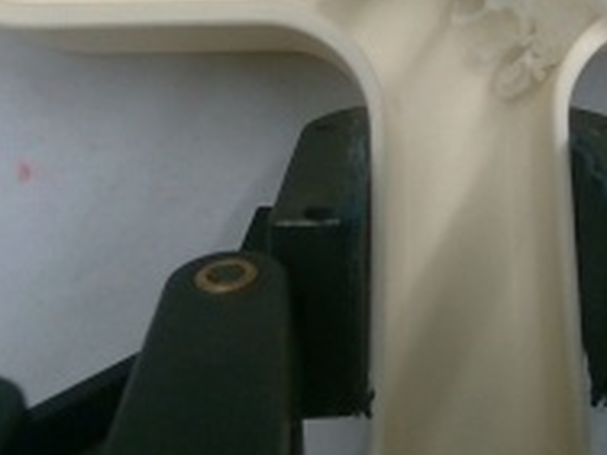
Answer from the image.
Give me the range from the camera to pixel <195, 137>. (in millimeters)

114mm

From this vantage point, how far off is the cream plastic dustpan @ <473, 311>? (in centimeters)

9.6cm

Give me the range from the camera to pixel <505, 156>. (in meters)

0.097m

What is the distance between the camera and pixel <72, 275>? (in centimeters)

11.5cm

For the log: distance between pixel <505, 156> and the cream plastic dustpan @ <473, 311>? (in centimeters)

2.2cm

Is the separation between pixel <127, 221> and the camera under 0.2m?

Yes

